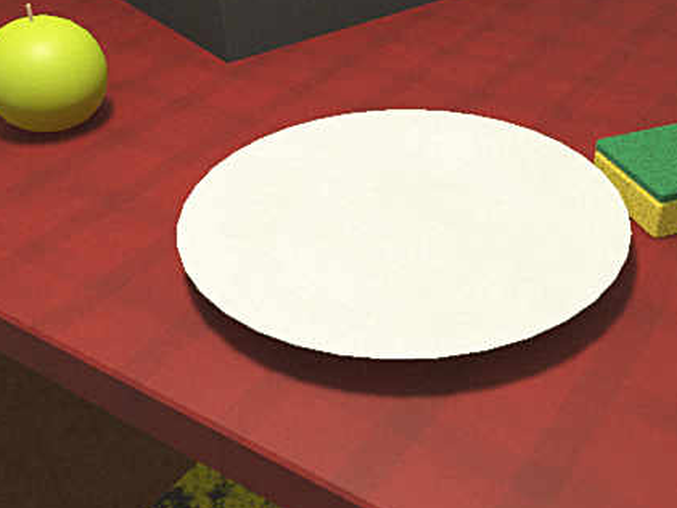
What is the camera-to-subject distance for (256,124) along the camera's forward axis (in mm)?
557

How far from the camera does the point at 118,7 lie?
75.2 cm

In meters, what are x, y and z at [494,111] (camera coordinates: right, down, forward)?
(0.101, -0.092, 0.556)

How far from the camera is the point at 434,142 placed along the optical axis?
502 mm

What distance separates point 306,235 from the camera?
1.456 ft

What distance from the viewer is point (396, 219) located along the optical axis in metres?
0.452

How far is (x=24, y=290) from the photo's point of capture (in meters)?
0.425

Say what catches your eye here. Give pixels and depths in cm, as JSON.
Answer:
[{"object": "plate", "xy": [404, 233], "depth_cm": 44.1}]

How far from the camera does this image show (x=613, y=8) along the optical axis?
0.699 m

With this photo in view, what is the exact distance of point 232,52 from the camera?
63.8 cm
